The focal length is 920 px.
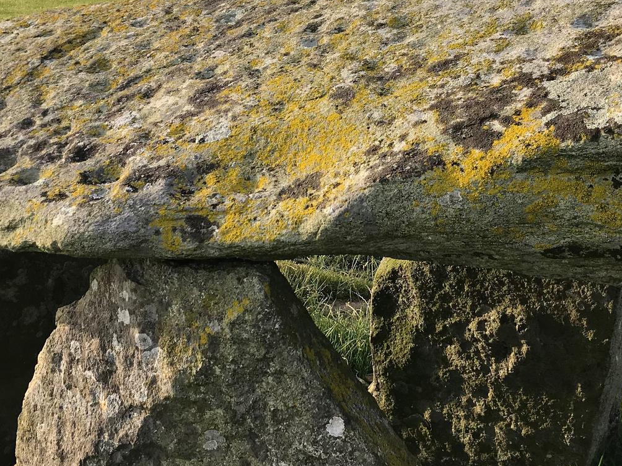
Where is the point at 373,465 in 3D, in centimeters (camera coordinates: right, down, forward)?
(20, 74, 291)

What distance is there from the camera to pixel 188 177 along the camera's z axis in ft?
9.59

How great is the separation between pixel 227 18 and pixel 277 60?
617 millimetres

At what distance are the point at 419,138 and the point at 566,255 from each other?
0.53 m

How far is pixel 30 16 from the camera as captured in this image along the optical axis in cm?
444

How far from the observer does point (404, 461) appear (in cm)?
309

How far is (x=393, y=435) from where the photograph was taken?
3.18 metres

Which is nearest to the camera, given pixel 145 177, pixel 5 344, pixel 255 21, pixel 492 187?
pixel 492 187

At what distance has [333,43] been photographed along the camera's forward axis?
3323 mm

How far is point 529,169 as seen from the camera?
2.39m

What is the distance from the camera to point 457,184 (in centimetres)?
246

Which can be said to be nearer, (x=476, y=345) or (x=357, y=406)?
(x=357, y=406)

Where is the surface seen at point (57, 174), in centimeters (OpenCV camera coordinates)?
(-86, -20, 313)

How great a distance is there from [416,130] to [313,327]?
867mm

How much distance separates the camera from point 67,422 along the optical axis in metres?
3.24

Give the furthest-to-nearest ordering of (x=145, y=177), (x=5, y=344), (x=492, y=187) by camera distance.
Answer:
1. (x=5, y=344)
2. (x=145, y=177)
3. (x=492, y=187)

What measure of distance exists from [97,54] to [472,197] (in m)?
2.06

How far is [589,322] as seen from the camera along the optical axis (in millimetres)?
4024

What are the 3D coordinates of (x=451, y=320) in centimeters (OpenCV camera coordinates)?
(67, 42, 436)

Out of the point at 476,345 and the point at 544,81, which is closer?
the point at 544,81

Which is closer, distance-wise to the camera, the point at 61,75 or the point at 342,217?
the point at 342,217

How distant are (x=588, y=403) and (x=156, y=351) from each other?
2098 mm

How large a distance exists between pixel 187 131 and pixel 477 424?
217cm
